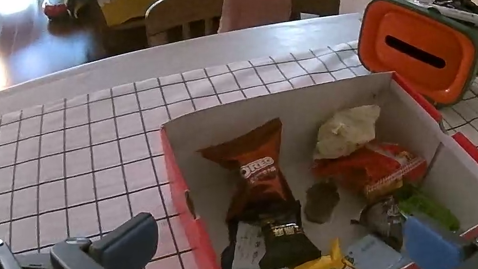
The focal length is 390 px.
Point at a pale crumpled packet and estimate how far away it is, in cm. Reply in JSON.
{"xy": [345, 131], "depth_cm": 41.6}
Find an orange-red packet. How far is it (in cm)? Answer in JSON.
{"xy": [368, 167], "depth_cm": 39.8}
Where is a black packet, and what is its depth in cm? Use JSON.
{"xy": [273, 239], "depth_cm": 33.3}
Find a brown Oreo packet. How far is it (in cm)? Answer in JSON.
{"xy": [258, 170], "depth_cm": 37.7}
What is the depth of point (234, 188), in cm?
43.7
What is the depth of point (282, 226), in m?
0.343
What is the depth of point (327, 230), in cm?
40.5
